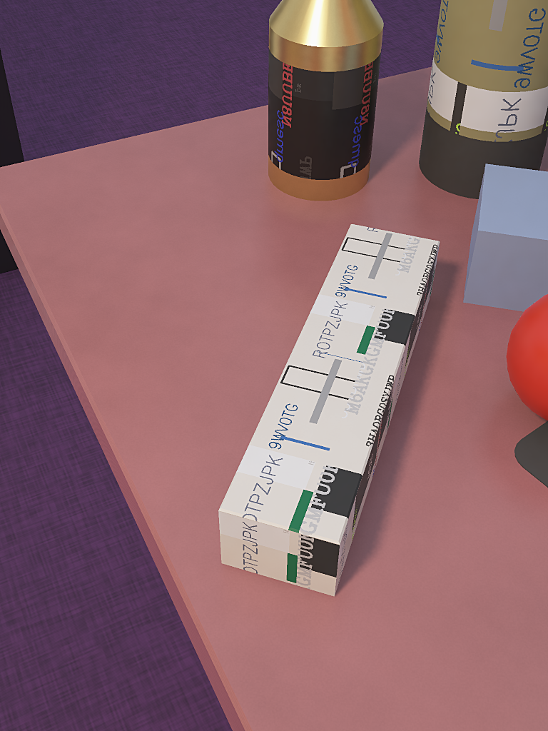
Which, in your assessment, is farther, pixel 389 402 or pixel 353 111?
pixel 353 111

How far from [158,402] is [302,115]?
194 millimetres

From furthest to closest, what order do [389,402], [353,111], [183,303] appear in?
[353,111] > [183,303] > [389,402]

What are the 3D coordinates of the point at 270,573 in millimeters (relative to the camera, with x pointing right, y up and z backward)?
(-1, -82, -348)

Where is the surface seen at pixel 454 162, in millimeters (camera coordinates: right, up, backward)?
(109, 123, -533)

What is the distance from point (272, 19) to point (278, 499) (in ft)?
0.950

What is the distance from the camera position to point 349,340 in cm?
39.6

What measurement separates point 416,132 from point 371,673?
39.3 centimetres

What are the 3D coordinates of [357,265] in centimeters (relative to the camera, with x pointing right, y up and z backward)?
(4.1, 4.9, -43.5)

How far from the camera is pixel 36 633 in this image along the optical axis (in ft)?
3.906

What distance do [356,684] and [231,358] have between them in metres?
0.177

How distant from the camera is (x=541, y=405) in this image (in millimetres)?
387

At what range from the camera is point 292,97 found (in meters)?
0.499

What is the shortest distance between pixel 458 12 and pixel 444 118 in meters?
0.063

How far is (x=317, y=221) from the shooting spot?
52.5cm

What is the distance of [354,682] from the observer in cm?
32.0

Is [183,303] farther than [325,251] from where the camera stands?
No

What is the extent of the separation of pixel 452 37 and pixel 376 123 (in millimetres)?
122

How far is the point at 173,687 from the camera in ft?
3.733

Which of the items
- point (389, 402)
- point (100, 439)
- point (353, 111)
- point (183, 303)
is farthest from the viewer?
point (353, 111)

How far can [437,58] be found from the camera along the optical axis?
0.513 m

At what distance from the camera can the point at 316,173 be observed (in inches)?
20.73

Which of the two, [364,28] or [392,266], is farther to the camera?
[364,28]
